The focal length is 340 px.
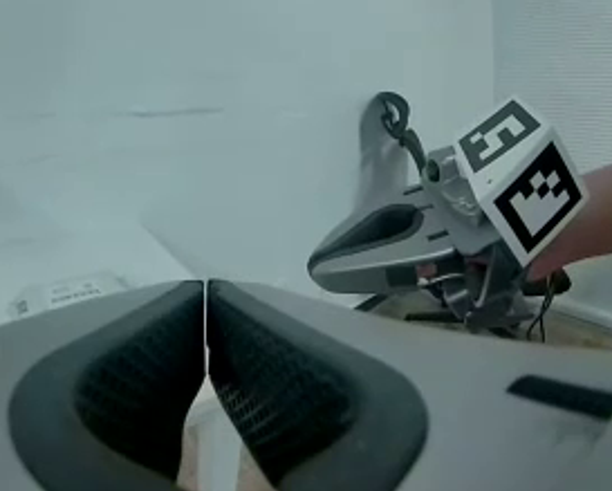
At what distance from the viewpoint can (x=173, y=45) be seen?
0.829 meters

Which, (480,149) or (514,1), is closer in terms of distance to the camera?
(480,149)

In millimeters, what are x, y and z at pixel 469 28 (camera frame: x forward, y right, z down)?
(1889, 1151, -1290)

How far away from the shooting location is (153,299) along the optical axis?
0.327ft

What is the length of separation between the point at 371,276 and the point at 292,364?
172 millimetres

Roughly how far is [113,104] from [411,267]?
887 mm

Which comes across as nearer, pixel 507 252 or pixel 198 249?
pixel 507 252

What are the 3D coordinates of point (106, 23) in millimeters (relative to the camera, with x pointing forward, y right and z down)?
(667, -530, -580)

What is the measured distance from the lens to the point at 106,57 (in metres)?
0.706

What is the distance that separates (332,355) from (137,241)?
90.7 centimetres

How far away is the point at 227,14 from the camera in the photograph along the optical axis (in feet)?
2.986

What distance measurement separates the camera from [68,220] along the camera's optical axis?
0.808 metres

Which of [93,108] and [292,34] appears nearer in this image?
[93,108]

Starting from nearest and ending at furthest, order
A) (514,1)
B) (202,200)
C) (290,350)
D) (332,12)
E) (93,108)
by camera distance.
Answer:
1. (290,350)
2. (93,108)
3. (202,200)
4. (332,12)
5. (514,1)

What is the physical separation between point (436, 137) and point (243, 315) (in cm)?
229.5

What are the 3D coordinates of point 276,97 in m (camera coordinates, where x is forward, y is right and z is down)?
(1.173, -0.092, -0.537)

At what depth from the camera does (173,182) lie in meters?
1.000

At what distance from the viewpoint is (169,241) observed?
3.481 ft

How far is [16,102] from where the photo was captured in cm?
59.3

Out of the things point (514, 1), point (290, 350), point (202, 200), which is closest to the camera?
point (290, 350)

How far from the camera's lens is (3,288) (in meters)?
0.561

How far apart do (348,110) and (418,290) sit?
137.9cm

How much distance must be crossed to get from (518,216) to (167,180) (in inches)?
38.01
